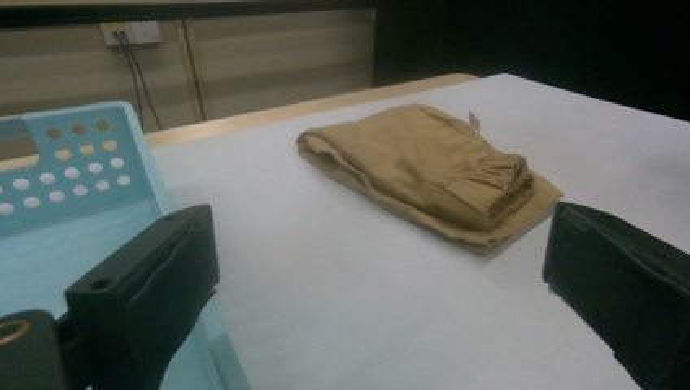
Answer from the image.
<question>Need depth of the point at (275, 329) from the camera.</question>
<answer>8 in.</answer>
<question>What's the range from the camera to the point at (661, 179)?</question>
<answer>14 in.</answer>
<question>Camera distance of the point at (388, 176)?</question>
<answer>12 in.</answer>
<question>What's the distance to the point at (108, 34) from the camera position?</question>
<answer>45 in.</answer>
